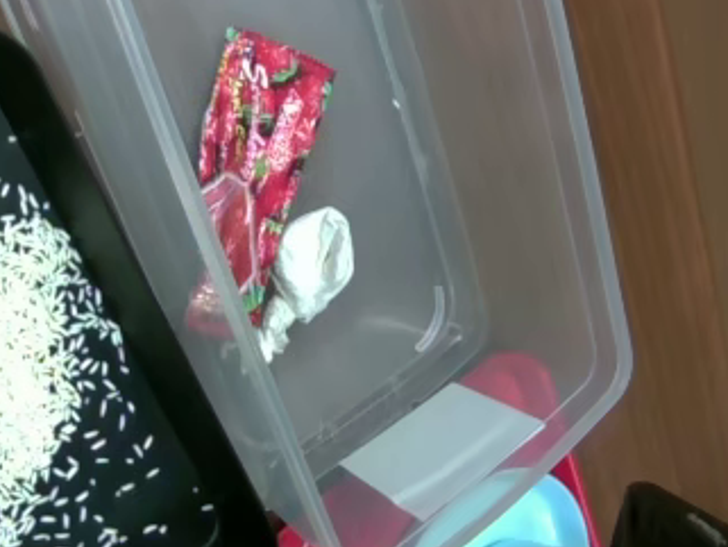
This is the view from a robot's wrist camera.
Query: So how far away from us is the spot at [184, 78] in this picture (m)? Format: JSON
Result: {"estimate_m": 0.319}
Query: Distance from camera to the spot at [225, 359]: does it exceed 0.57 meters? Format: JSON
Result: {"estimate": false}
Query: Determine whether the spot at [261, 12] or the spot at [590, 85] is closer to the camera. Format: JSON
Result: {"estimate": "spot at [261, 12]"}
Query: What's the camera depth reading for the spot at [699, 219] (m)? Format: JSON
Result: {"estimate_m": 0.599}
